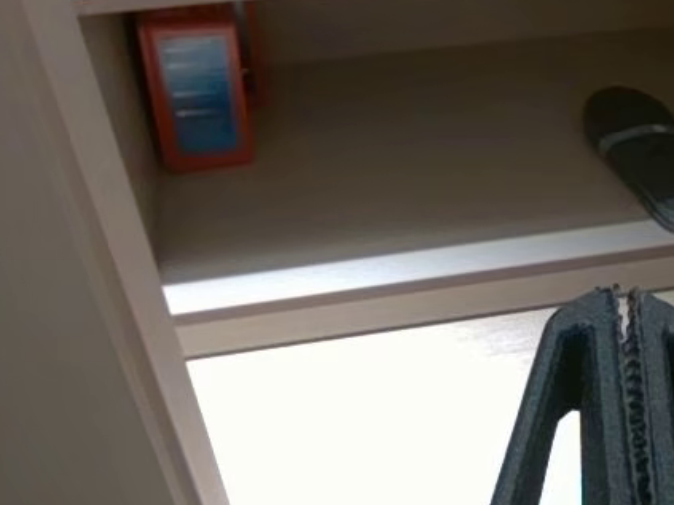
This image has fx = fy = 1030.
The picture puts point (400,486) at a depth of 100 cm.
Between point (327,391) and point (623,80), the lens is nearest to point (327,391).
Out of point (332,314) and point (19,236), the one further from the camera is point (332,314).
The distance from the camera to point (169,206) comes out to 129 cm.
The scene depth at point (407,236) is 120 cm.
